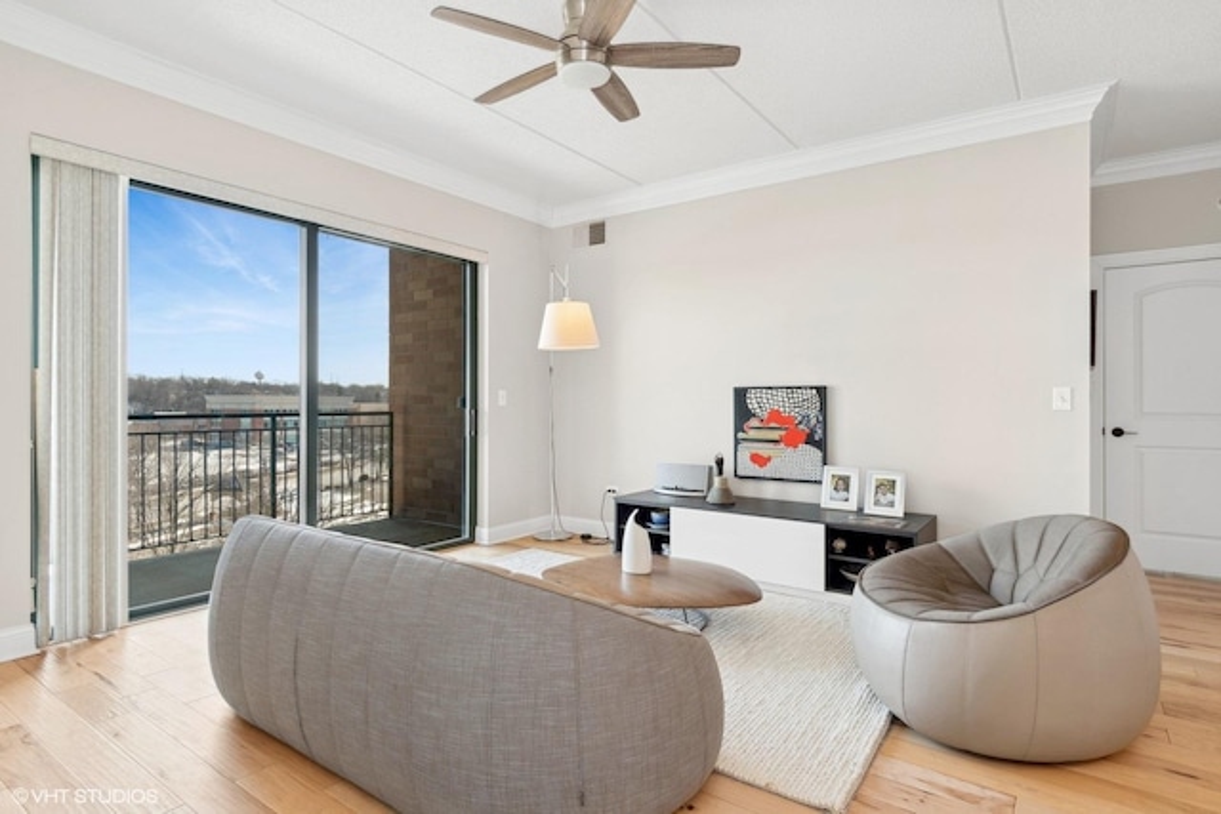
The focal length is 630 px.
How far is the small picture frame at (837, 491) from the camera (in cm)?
383.0
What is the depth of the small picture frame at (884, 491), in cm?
365.0
